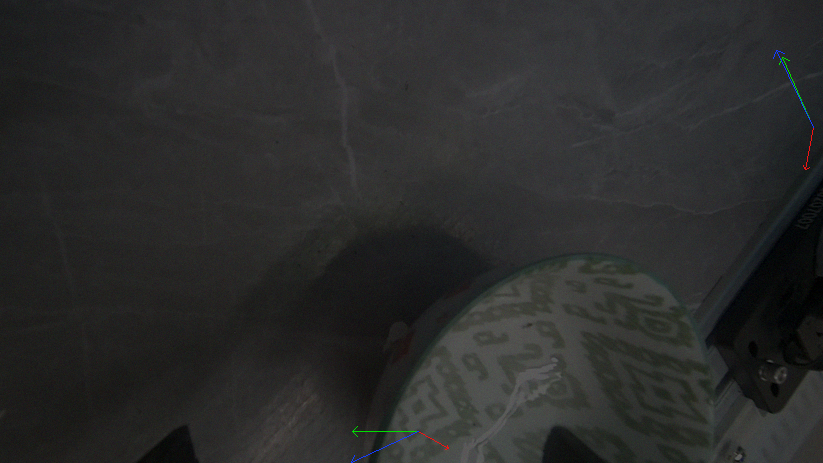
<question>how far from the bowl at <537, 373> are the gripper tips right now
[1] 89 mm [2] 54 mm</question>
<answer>1</answer>
